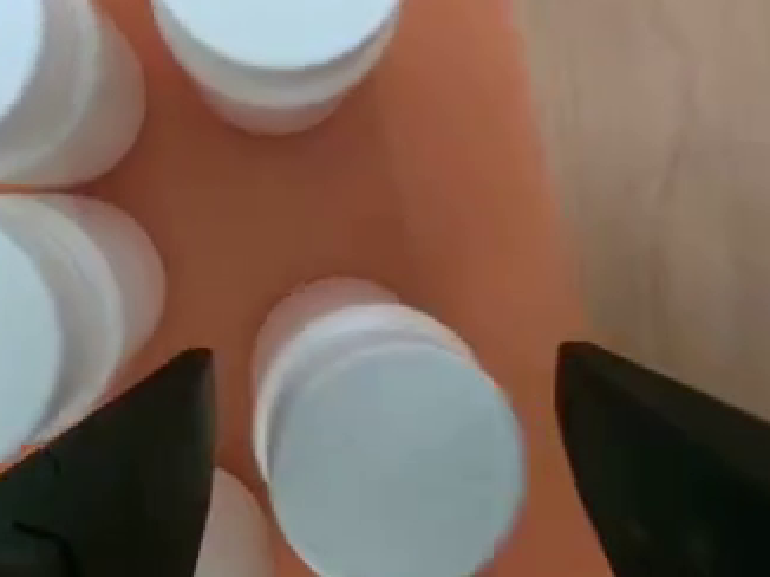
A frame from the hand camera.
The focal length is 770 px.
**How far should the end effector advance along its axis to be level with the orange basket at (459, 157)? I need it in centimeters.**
7.1 centimeters

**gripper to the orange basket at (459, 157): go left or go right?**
right

